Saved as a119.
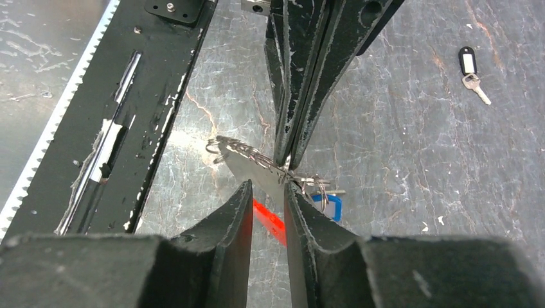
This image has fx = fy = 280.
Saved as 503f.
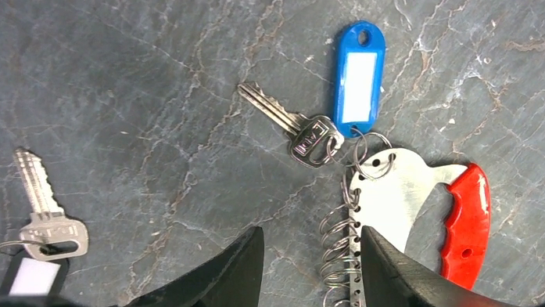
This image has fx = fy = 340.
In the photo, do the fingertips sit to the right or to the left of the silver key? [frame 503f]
Right

